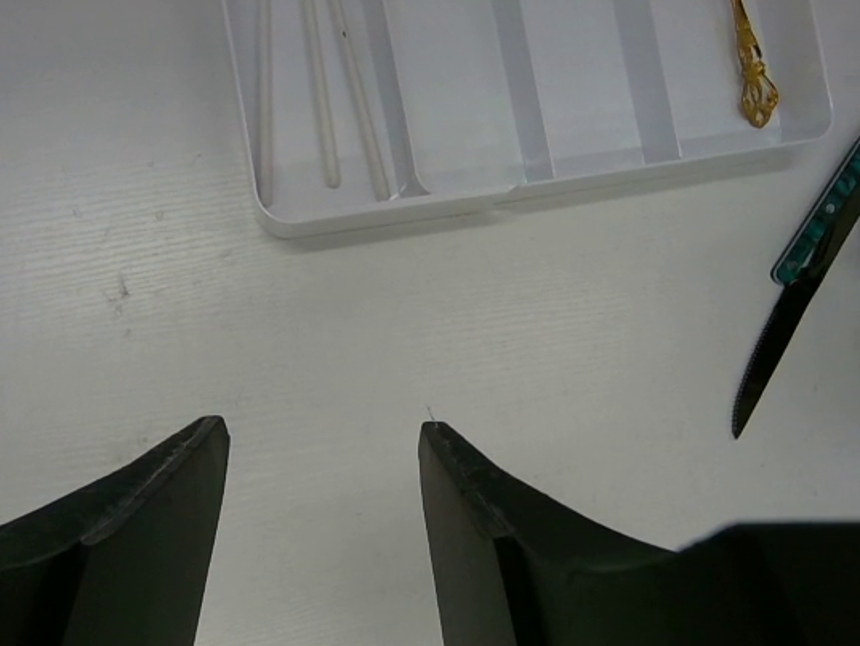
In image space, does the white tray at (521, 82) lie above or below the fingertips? The white tray at (521, 82) appears above the fingertips in the camera image.
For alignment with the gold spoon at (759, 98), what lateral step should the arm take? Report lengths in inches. Maybe 10.5in right.
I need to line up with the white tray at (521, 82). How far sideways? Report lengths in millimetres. Best guess: 110mm right.
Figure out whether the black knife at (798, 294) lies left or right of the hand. From what I can see, right.
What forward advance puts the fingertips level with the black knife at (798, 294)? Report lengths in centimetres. 20.8cm from the fingertips.
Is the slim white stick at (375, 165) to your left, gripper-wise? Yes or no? no
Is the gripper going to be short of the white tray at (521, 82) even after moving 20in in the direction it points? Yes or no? no
